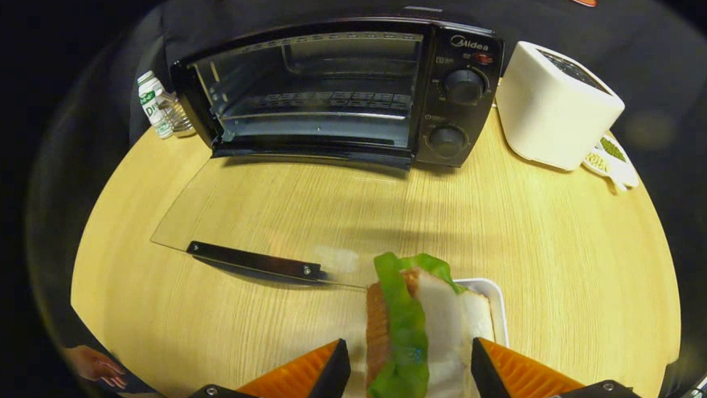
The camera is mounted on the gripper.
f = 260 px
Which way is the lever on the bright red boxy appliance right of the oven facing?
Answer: The boxy appliance to the right of the oven is white, not red, and I can't make out a lever on it.
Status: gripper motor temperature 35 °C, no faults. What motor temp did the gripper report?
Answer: The gripper motor reported 35 °C.
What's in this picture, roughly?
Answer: A gripper with orange-and-black fingers is at a light wooden table with bread and green leafy pieces in front of it, plus a knife, a toaster oven and a white boxy appliance.
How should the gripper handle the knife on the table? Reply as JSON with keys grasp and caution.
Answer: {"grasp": "close on the black handle", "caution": "keep the blade pointed away from people and move slowly"}
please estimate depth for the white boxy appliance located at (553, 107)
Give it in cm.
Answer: Roughly 21.8 cm from the viewpoint.
